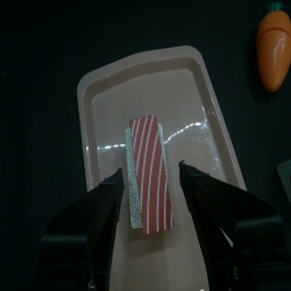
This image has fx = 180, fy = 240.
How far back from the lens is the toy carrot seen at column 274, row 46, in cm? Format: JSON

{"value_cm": 21.6}

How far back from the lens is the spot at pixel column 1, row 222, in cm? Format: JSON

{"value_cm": 18.1}

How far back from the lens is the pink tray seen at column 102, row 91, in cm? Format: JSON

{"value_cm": 21.6}

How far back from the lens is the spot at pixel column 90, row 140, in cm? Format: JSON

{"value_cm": 19.5}

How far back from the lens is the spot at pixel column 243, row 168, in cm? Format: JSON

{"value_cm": 19.3}

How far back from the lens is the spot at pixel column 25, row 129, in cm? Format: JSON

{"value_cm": 20.6}

